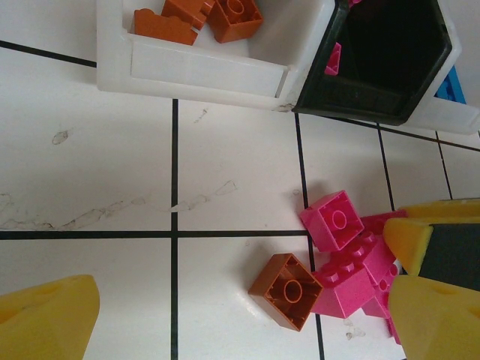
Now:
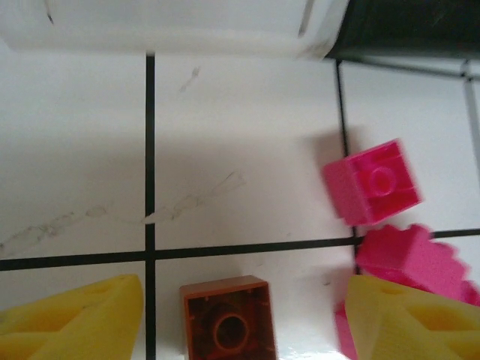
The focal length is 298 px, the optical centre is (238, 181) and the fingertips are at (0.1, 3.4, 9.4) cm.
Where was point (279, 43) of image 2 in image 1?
[263, 101]
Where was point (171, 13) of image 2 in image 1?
[203, 77]
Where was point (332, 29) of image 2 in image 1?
[295, 96]
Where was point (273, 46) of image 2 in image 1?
[259, 102]
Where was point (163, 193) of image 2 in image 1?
[183, 191]
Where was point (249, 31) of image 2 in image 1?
[245, 92]
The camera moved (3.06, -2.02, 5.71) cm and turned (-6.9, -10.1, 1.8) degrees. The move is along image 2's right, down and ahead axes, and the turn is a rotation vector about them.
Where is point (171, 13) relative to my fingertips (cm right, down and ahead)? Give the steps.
Same point in image 1: (203, 77)
Lens distortion: small
With the camera's turn undone = (203, 77) rotated by (6.9, 10.1, -1.8) degrees = (251, 36)
Disparity in x = 251 − 171 = 80 px
Pixels from centre = 251 − 238 = 13 px
Depth = (focal length × move right − pixels from centre × move ahead) ÷ disparity = (298 × 3.06 − 13 × 5.71) ÷ 80 = (911.88 − 74.23) ÷ 80 = 837.65 ÷ 80 = 10.5 cm
Right of the camera = (x − centre x) × depth ÷ focal length = (171 − 238) × 10.5 ÷ 298 = -2.4 cm
Down from the camera = (y − centre y) × depth ÷ focal length = (13 − 181) × 10.5 ÷ 298 = -5.9 cm
Offset = (right, down, depth) − fingertips = (-2.4, -5.9, 10.5) − (0.1, 3.4, 9.4) = (-2.5, -9.3, 1.1) cm
If I closed now, would that point be between the fingertips? no
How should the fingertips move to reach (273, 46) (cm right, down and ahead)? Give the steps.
Same point in image 1: (259, 102)
Lens distortion: small
With the camera's turn undone = (259, 102) rotated by (6.9, 10.1, -1.8) degrees = (312, 58)
Disparity in x = 312 − 273 = 39 px
Pixels from centre = 312 − 238 = 74 px
Depth = (focal length × move right − pixels from centre × move ahead) ÷ disparity = (298 × 3.06 − 74 × 5.71) ÷ 39 = (911.88 − 422.54) ÷ 39 = 489.34 ÷ 39 = 12.5 cm
Right of the camera = (x − centre x) × depth ÷ focal length = (273 − 238) × 12.5 ÷ 298 = 1.5 cm
Down from the camera = (y − centre y) × depth ÷ focal length = (46 − 181) × 12.5 ÷ 298 = -5.7 cm
Offset = (right, down, depth) − fingertips = (1.5, -5.7, 12.5) − (0.1, 3.4, 9.4) = (1.4, -9.1, 3.1) cm
If I closed now, would that point be between the fingertips? no
